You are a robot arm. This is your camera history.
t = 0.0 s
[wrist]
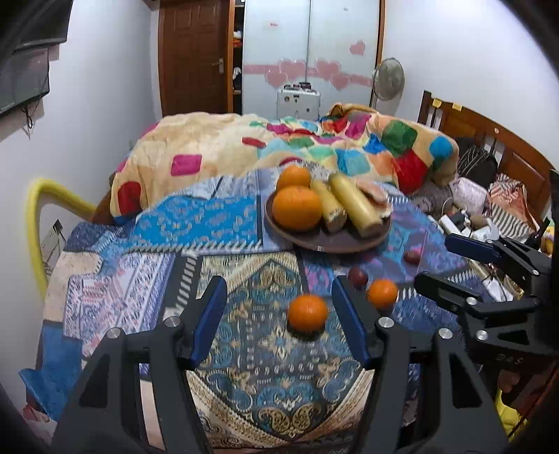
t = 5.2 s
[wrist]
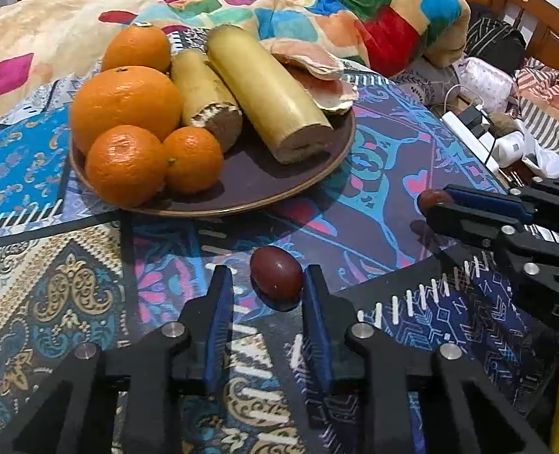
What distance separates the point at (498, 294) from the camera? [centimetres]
14 cm
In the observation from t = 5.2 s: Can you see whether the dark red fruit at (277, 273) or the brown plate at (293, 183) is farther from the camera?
the brown plate
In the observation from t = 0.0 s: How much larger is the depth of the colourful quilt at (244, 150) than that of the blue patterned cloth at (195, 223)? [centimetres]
29 cm
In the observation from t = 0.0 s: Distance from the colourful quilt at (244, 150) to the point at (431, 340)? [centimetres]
62 cm
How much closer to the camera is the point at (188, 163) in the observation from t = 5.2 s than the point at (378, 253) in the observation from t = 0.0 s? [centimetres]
14 cm
